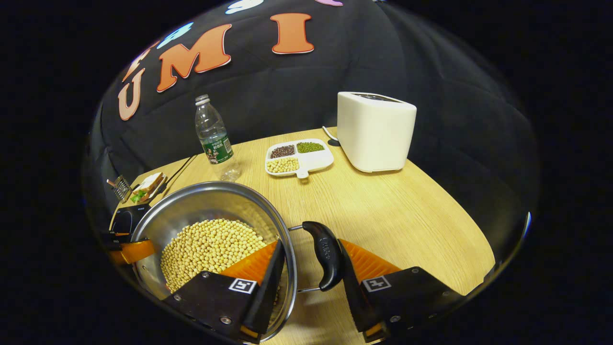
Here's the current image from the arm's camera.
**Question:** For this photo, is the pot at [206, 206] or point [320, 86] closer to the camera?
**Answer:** the pot at [206, 206]

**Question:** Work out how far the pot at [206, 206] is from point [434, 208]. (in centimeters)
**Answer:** 38.5 cm

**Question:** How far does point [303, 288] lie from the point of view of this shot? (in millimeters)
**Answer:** 134 mm

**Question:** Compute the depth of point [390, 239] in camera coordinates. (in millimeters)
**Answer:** 174 mm

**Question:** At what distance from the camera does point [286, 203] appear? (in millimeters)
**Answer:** 257 mm

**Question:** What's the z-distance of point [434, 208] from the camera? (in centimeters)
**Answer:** 19.7 cm

